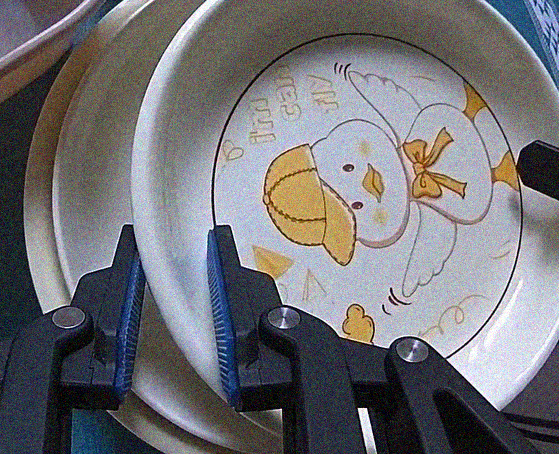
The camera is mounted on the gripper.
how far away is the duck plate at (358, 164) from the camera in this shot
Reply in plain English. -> 147 mm or so.
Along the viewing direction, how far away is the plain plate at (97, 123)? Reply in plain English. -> Depth: 118 mm.
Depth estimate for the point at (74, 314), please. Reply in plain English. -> Its depth is about 76 mm.
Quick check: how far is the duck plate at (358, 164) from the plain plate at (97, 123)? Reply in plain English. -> Looks like 89 mm.
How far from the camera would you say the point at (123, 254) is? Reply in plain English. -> 99 mm.
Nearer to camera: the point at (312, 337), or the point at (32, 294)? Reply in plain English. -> That's the point at (312, 337).
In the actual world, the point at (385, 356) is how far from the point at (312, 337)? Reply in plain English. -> Looks like 16 mm.
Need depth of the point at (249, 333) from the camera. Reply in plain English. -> The point at (249, 333) sits about 81 mm away.
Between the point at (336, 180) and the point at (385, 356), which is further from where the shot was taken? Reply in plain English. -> That's the point at (336, 180).
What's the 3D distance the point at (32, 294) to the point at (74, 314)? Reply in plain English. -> About 72 mm, straight-line.
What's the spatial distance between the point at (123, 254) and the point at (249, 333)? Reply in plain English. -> Around 39 mm, point to point.
